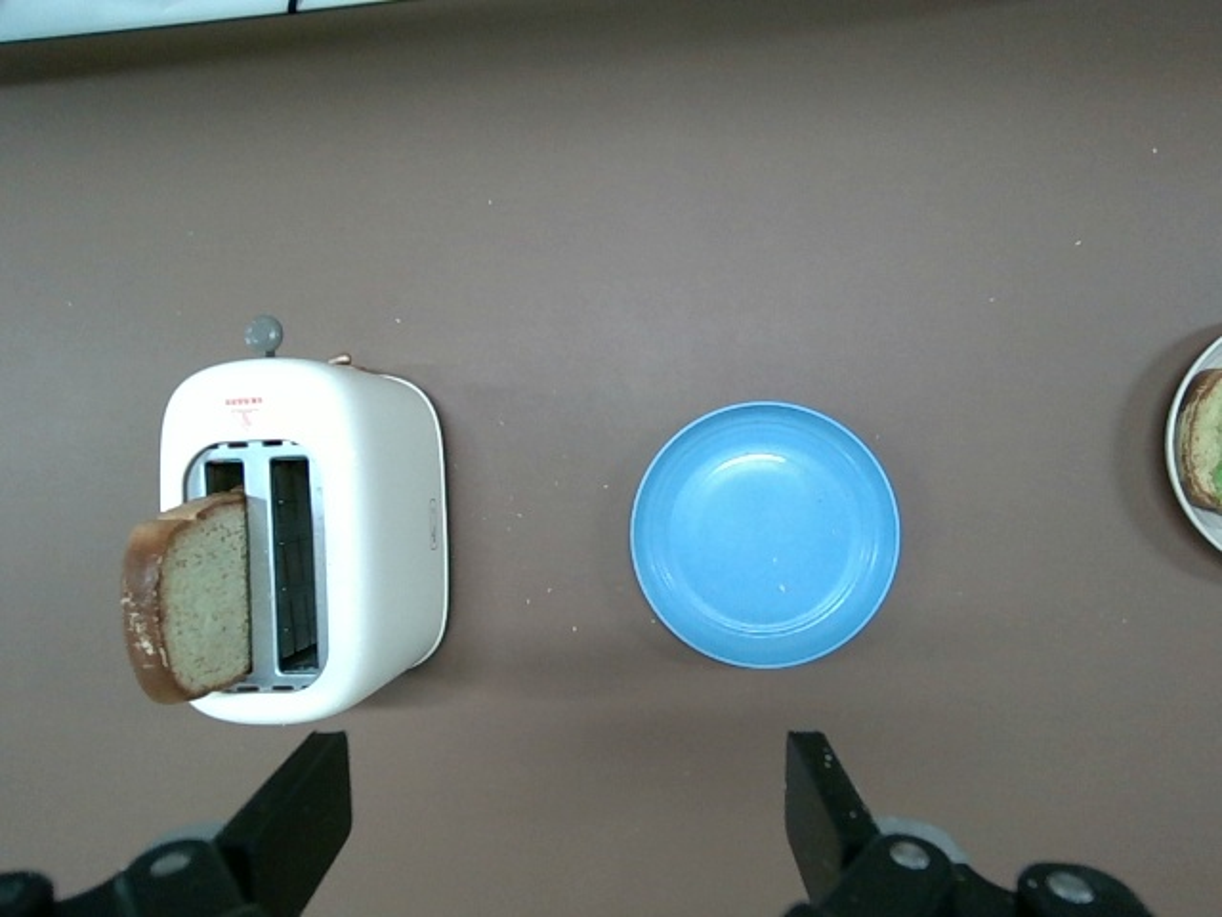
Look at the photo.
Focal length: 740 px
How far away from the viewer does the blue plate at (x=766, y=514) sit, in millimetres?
565 millimetres

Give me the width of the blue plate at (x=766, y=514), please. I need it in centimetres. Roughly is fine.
20 centimetres

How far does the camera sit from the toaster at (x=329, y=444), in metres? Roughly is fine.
0.44 metres

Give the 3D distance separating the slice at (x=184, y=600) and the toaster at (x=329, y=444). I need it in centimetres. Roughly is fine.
11 centimetres

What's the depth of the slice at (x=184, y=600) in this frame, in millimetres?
387 millimetres

